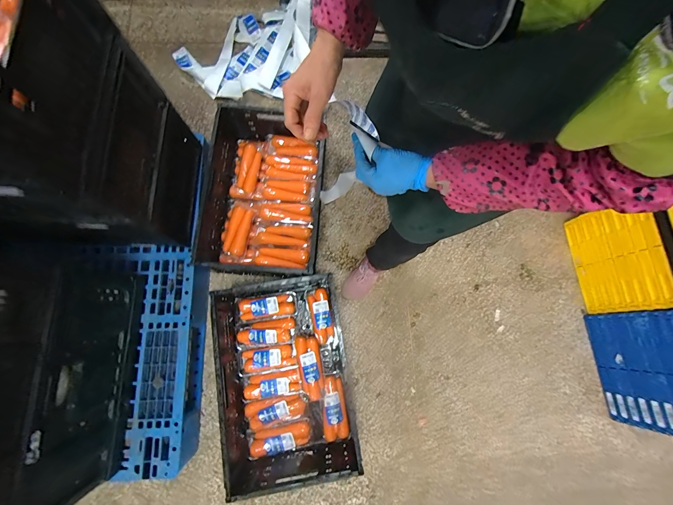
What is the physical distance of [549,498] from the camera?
104.7cm

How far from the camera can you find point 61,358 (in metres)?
0.720

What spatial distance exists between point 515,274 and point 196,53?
1.856 metres

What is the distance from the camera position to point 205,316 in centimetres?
113.2

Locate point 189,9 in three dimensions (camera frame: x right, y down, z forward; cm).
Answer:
(-78.1, -129.6, 152.8)

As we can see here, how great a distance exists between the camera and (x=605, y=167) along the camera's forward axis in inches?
11.64

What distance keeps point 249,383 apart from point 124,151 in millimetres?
837

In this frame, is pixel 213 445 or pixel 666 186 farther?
pixel 213 445

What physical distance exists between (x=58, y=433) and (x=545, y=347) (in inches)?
62.71

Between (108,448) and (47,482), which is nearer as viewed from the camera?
(47,482)

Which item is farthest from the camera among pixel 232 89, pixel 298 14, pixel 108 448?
pixel 232 89

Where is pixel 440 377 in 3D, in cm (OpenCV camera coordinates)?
(41.0, 49.5, 113.4)

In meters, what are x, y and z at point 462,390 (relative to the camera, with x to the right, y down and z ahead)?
(0.491, 0.540, 1.122)

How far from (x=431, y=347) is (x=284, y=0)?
1789 millimetres

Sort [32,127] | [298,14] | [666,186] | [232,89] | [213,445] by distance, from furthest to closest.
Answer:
[232,89]
[298,14]
[213,445]
[32,127]
[666,186]

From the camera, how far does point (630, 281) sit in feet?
3.372

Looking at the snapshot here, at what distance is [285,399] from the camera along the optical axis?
1.035m

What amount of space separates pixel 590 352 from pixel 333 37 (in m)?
1.468

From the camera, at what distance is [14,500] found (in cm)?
59.1

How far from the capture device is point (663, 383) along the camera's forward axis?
937 mm

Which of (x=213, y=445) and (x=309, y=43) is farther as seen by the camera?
(x=309, y=43)

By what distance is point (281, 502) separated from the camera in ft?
3.376

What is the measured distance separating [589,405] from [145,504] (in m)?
1.689
